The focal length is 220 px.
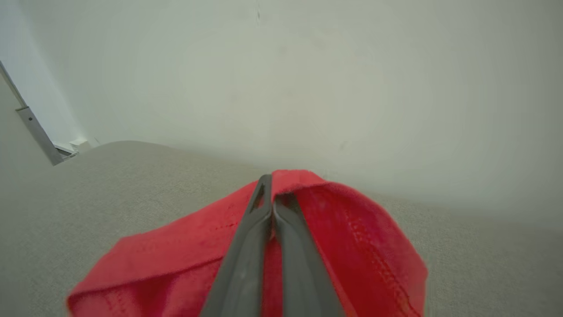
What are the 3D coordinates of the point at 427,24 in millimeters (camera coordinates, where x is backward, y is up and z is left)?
(-323, 233, -226)

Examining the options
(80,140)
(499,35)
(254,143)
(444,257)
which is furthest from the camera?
(80,140)

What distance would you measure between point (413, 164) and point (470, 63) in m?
0.19

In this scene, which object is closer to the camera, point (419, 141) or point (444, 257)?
point (444, 257)

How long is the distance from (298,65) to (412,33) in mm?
199

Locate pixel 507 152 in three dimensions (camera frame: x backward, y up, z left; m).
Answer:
(-0.362, 0.040, -0.396)

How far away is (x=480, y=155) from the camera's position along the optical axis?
0.38 metres

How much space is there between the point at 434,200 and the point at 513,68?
0.27 metres

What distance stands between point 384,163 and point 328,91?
0.19 m

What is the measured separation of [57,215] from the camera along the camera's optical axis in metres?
0.30

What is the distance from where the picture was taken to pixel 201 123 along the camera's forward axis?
612mm

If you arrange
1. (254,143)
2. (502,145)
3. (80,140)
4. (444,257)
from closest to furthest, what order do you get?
1. (444,257)
2. (502,145)
3. (254,143)
4. (80,140)

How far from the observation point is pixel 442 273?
206 mm

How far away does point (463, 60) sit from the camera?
0.33 m

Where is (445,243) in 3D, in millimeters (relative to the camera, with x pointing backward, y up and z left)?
(-236, -76, -183)

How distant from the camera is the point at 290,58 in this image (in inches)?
16.94

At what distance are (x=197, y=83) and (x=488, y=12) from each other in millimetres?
572

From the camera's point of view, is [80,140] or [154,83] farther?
[80,140]

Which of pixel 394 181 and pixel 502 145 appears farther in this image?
pixel 394 181

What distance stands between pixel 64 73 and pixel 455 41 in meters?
1.15

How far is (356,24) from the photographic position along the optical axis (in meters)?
0.36

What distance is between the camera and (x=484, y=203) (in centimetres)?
41.9

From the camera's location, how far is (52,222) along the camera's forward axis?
0.29 meters
